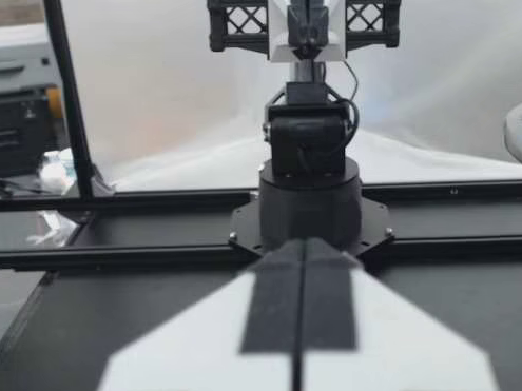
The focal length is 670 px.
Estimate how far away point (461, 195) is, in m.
0.958
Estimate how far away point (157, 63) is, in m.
0.907
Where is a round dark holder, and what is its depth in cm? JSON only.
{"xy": [326, 208], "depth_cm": 75.7}
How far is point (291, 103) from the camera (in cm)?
71.2
